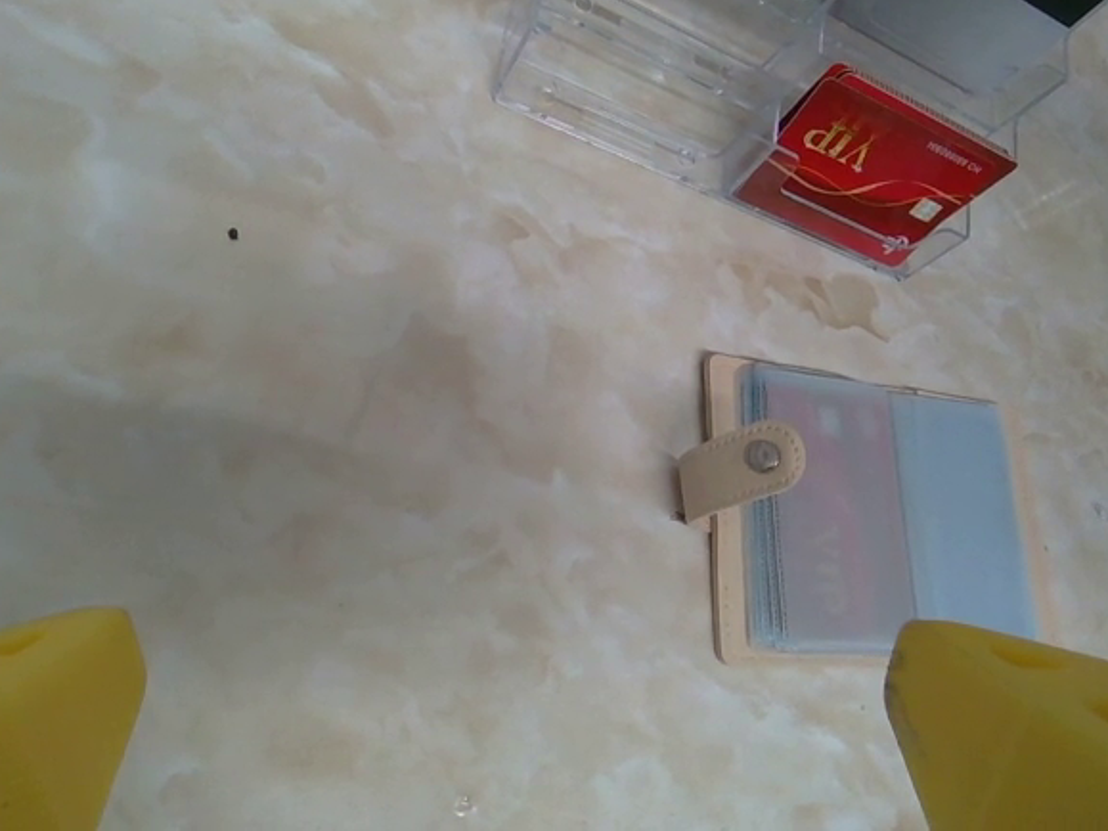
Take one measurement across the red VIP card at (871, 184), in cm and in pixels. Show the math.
Physical size ≈ 6.0 cm
Endpoints: (840, 244), (915, 104)
Size in pixels = sqrt((915 - 840)^2 + (244 - 104)^2) = 159 px
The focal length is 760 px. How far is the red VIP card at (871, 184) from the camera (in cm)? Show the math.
Distance = focal length * physical size / size in pixels = 760 * 6.0 / 159 = 28.7 cm
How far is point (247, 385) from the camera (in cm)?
20.5
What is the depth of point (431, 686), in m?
0.201
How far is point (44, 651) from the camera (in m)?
0.078
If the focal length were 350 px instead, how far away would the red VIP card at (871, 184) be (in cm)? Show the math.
Distance = focal length * physical size / size in pixels = 350 * 6.0 / 159 = 13.2 cm
